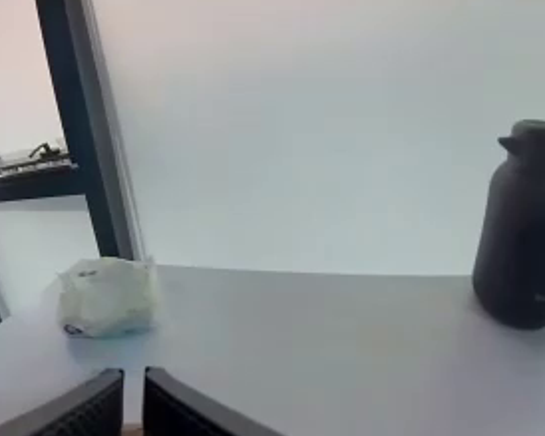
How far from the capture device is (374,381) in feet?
0.990

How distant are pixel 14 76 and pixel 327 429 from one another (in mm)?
1319

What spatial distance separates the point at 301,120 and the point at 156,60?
1.287 feet

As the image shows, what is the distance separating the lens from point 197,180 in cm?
80.0

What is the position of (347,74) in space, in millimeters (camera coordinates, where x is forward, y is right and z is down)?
(697, 183, -314)

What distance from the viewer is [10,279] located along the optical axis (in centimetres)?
102.2

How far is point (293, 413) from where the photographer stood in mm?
263

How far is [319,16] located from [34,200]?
3.455ft

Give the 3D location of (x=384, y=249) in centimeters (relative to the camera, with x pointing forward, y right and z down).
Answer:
(83.1, 29.0, 7.8)

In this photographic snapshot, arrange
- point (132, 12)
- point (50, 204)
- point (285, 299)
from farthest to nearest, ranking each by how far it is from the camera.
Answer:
point (50, 204)
point (132, 12)
point (285, 299)

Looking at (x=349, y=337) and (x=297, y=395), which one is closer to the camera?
(x=297, y=395)

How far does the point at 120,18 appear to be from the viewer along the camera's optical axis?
0.653m

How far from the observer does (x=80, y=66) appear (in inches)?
24.52

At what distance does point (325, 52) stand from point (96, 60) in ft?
1.926

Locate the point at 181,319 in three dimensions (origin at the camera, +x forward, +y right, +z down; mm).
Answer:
(372, -110, 134)

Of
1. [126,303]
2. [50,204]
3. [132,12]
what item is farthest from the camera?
[50,204]

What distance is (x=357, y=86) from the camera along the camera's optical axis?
705mm

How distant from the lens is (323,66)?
0.694 meters

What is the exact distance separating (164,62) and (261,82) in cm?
25.2

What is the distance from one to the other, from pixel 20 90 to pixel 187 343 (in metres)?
1.137

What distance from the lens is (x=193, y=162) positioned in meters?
0.783

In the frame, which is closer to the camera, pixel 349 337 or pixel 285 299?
pixel 349 337

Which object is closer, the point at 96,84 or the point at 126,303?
the point at 126,303
